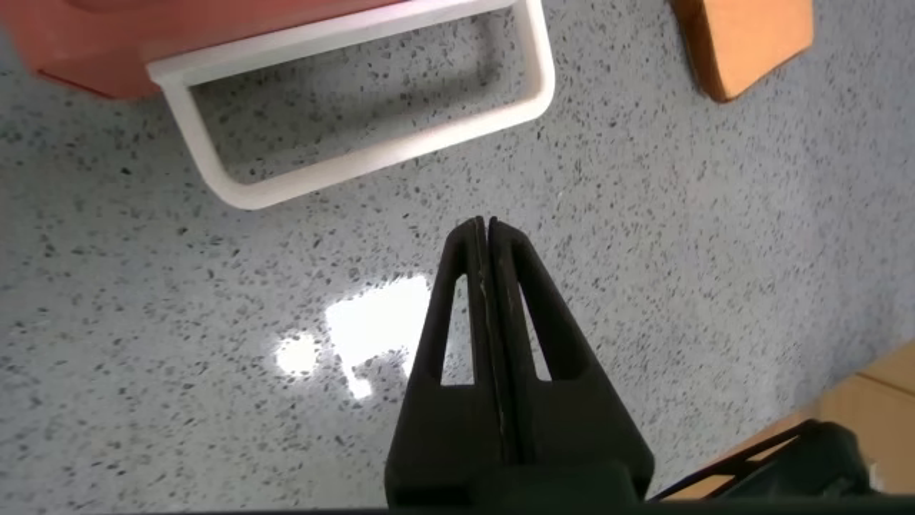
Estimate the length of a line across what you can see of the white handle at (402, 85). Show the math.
True size ≈ 14.7 cm
Endpoints: (186, 140), (549, 49)
Apparent size = sqrt((549 - 186)^2 + (140 - 49)^2) = 374 px
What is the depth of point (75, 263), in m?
0.188
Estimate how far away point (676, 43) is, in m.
0.273
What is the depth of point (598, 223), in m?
0.278
